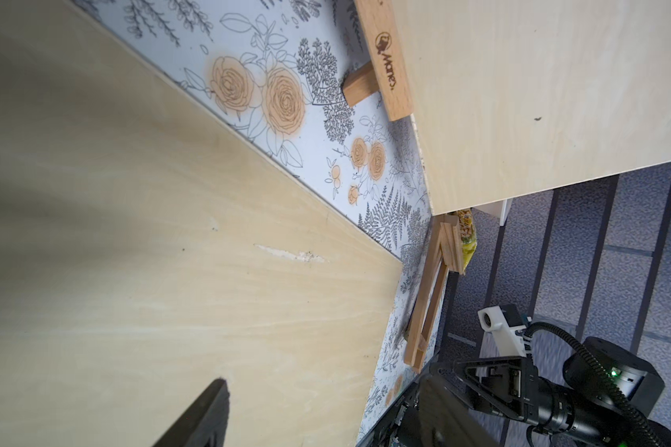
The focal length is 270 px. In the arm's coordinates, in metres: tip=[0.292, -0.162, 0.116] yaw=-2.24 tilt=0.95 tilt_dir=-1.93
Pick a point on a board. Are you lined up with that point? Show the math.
Board: pixel (141, 269)
Spot straight below the gripper: (191, 313)
Gap right in the image ≈ -0.021 m
Gap up in the image ≈ 0.029 m
Image right, in the arm's axes = (cos(yaw), sin(yaw)) = (cos(-2.24), sin(-2.24)) = (-0.620, -0.784)
Image up, in the arm's axes = (-sin(yaw), cos(yaw)) = (0.784, -0.620)
Move = gap right × image right + gap up × image up = -0.021 × (-0.620, -0.784) + 0.029 × (0.784, -0.620) = (0.036, -0.002) m
New position = tip + move = (0.292, -0.162) + (0.036, -0.002) = (0.328, -0.164) m
Length of the move = √(0.036² + (-0.002)²) = 0.036 m
Lined up (within 0.02 m)? 0.036 ≥ 0.02, so no
